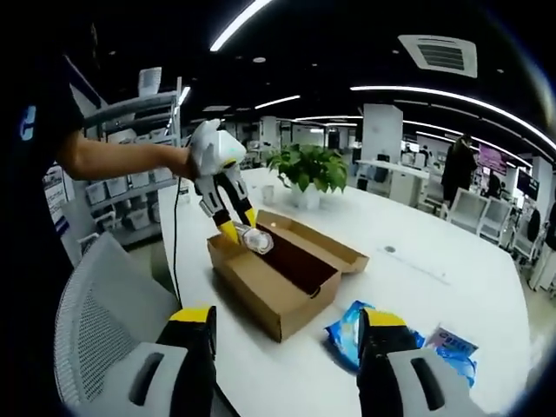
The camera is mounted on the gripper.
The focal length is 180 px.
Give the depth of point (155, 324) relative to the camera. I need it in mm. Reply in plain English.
Its depth is about 212 mm.
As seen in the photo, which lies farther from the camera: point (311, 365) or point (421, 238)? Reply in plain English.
Point (421, 238) is more distant.
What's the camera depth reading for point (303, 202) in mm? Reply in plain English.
Somewhere near 849 mm.
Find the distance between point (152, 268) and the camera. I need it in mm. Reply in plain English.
That's 1508 mm.
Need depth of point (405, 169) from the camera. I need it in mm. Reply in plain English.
Close to 2713 mm.
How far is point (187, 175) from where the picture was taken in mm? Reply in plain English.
The camera is 267 mm from point (187, 175).
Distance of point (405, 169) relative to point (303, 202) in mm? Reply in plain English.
roughly 2910 mm
